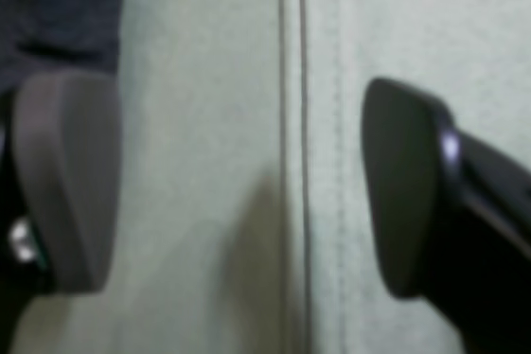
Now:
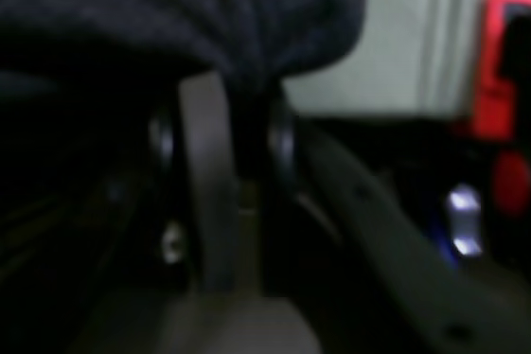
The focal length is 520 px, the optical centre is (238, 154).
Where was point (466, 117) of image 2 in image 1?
out of view
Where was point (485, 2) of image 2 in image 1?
out of view
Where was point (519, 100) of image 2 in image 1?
out of view
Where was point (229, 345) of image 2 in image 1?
out of view
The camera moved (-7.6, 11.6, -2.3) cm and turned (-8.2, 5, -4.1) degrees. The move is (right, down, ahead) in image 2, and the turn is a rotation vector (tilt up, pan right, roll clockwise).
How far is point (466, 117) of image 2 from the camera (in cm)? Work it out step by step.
Same point in image 1: out of view, so can't triangulate
Depth ≈ 19.9 cm
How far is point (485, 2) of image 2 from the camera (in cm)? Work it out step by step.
Same point in image 1: out of view, so can't triangulate
Depth ≈ 19.2 cm
